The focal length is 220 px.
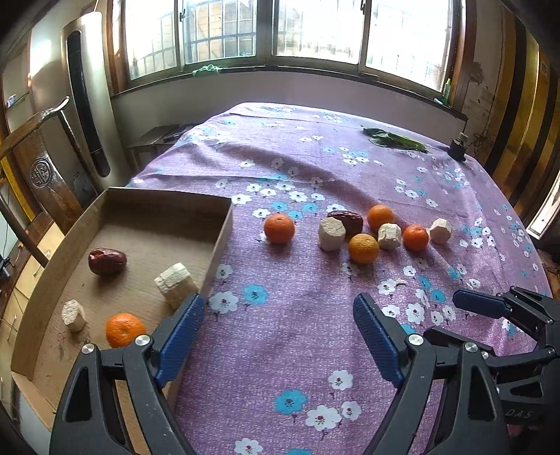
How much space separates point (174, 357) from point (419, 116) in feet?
4.945

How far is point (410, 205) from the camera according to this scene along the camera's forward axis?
29.9 cm

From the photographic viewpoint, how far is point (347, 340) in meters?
0.166

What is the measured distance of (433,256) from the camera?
8.71 inches

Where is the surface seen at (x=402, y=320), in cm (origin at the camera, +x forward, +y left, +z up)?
(17.2, -11.8, -8.1)

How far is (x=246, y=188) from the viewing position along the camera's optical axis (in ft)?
1.020

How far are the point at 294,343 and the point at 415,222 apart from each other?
0.802 feet

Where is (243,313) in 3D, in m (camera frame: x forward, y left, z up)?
(0.185, 0.033, -0.070)

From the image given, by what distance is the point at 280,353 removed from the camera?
16.0cm

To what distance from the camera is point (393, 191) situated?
321 millimetres

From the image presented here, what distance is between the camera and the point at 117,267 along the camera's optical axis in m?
0.181

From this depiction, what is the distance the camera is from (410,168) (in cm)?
39.3

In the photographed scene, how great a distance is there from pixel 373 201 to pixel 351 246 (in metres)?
0.100

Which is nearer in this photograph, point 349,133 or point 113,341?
point 113,341

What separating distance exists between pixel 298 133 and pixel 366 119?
1.015ft

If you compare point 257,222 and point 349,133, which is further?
point 349,133

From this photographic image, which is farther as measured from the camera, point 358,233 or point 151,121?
point 151,121
